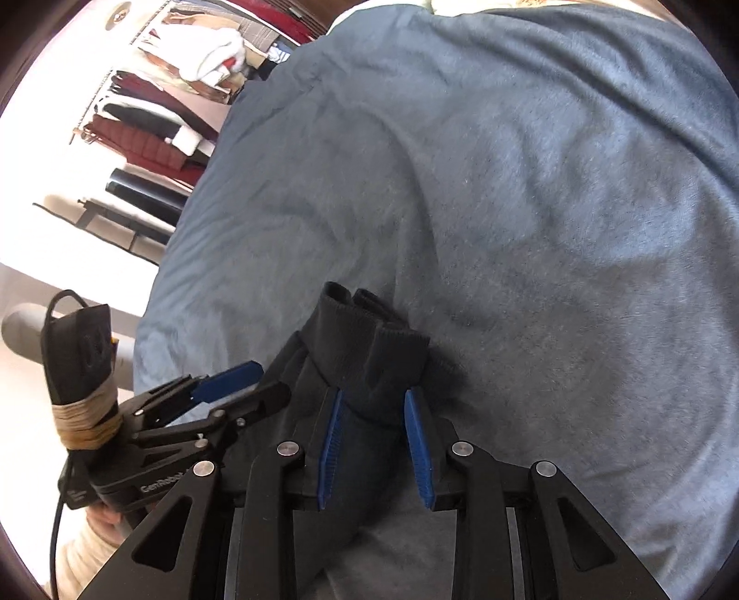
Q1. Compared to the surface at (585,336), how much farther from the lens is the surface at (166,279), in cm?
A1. 67.4 cm

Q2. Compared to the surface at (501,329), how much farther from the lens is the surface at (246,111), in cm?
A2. 62.1 cm

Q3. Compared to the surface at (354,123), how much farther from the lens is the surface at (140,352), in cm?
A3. 62.3 cm

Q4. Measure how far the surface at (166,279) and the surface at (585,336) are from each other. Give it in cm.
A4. 104.5 cm

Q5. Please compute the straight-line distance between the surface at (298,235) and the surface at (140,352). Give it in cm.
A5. 109.8 cm

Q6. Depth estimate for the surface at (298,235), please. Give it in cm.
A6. 28.2 cm

